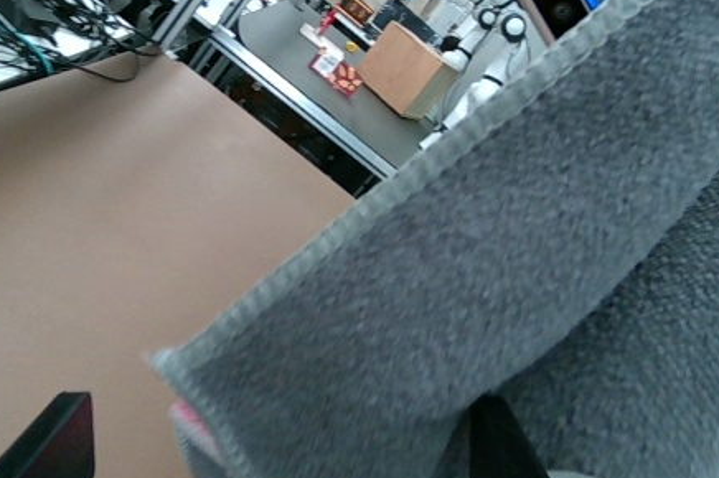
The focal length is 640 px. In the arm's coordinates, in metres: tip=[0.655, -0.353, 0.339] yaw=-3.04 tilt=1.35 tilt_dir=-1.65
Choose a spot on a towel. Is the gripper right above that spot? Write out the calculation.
Towel: at (607, 254)
Going straight down, the gripper lands at: (284, 408)
Offset right in the image ≈ 0.026 m
Offset up in the image ≈ -0.009 m (as if seen from straight overhead; perspective puts the point's pixel above the landing spot)
Image right, in the arm's axes = (cos(yaw), sin(yaw)) = (cos(-3.04), sin(-3.04)) = (-0.995, -0.101)
Image up, in the arm's axes = (-sin(yaw), cos(yaw)) = (0.101, -0.995)
Move = offset right * image right + offset up * image up = 0.026 * (-0.995, -0.101) + (-0.009) * (0.101, -0.995) = (-0.027, 0.006) m
New position = tip + move = (0.655, -0.353) + (-0.027, 0.006) = (0.628, -0.347) m
Length of the move = sqrt((-0.027)^2 + 0.006^2) = 0.028 m
Lined up (within 0.02 m)? 0.028 >= 0.02, so no
